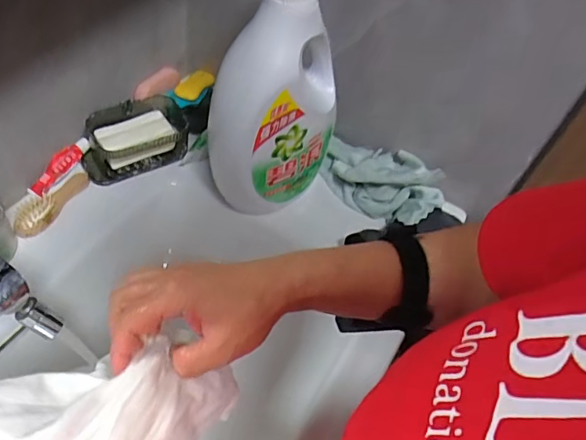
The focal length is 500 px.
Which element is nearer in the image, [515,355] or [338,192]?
[515,355]

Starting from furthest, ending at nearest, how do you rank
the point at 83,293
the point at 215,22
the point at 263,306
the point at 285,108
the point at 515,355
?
1. the point at 215,22
2. the point at 83,293
3. the point at 285,108
4. the point at 263,306
5. the point at 515,355

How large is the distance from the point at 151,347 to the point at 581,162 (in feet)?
1.707

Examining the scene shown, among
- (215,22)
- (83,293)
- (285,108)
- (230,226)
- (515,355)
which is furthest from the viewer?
(215,22)

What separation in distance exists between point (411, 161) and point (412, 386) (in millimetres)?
518

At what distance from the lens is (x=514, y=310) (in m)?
0.250

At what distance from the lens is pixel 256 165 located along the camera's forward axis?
601 millimetres

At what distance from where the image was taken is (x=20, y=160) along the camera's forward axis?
0.643 meters

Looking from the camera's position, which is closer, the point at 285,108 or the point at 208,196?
the point at 285,108

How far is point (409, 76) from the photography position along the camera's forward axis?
0.719 metres

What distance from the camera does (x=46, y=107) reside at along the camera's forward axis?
2.193 ft

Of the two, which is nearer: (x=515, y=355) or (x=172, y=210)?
(x=515, y=355)

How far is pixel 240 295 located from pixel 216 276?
0.022 m

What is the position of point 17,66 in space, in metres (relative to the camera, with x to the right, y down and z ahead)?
(-0.353, -0.196, 0.610)

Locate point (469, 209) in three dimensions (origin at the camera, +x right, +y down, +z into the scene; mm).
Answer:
(256, -15, 750)

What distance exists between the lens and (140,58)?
2.493ft

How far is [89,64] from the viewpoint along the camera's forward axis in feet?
2.278

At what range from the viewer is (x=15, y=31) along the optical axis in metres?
0.584

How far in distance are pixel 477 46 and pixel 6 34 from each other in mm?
606

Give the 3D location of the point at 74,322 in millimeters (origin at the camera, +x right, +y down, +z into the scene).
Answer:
(-282, 132, 614)

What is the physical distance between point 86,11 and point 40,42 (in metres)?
0.073

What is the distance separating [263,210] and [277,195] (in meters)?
0.043

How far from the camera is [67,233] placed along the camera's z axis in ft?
2.006
